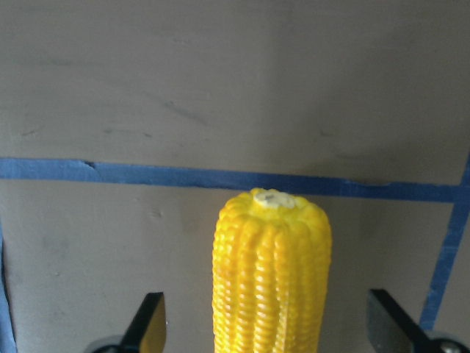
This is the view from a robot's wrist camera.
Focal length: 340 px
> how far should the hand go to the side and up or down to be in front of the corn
0.1 centimetres right, then 3.1 centimetres up
